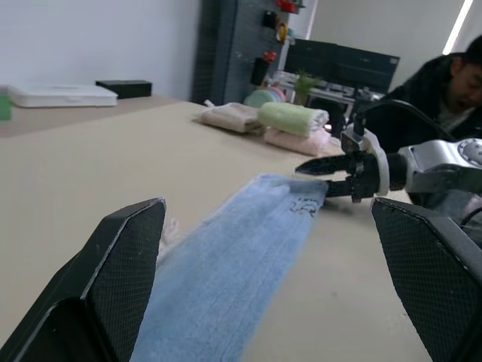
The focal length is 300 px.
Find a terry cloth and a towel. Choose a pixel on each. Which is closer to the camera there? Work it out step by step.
Terry cloth: pixel (312, 146), depth ≈ 61.7 cm
Towel: pixel (216, 283), depth ≈ 21.7 cm
Depths: 21.7 < 61.7
Closer to the camera: towel
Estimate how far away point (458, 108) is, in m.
0.879
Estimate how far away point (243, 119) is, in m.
0.649
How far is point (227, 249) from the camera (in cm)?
25.7
